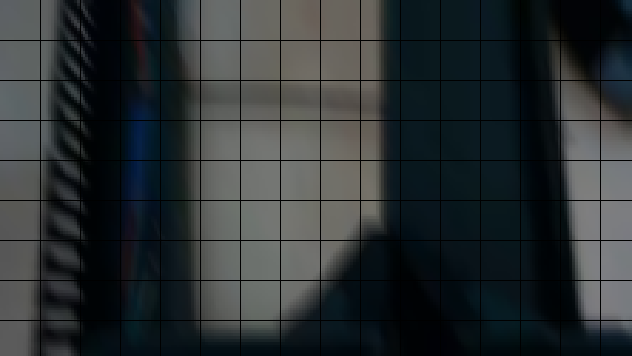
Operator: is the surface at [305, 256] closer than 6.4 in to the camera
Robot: No
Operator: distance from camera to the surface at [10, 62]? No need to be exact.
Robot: 11 in
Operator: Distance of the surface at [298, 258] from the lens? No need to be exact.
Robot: 9 in
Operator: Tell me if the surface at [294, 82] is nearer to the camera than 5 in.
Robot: No
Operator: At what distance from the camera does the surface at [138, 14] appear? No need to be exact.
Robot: 11 in
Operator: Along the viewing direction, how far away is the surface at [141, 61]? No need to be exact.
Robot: 10 in
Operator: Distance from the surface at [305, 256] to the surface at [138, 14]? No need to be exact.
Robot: 7 in
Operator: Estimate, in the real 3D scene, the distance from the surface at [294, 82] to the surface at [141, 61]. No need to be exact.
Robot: 4 in
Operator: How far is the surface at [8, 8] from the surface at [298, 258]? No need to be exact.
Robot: 10 in
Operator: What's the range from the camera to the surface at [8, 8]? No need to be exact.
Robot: 11 in
